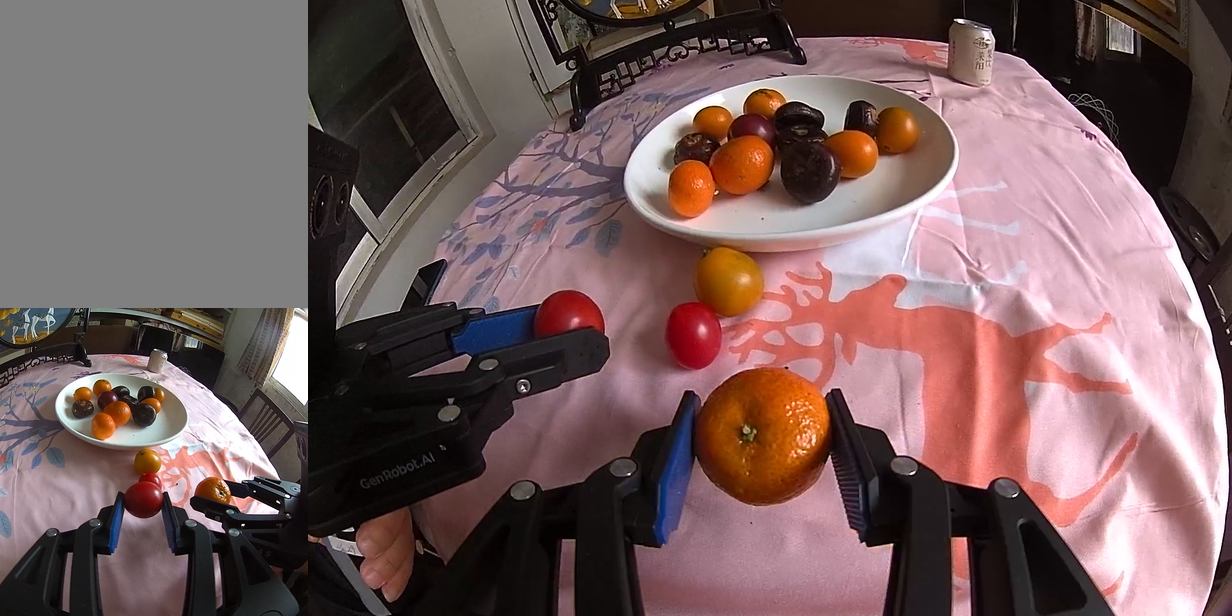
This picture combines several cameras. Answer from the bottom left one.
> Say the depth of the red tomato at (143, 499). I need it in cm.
10.4 cm
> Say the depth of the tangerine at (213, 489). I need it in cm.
14.7 cm
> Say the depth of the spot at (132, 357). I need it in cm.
55.4 cm
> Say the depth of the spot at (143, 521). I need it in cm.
16.4 cm
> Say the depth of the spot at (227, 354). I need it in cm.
112.6 cm
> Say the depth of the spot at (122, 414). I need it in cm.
21.3 cm
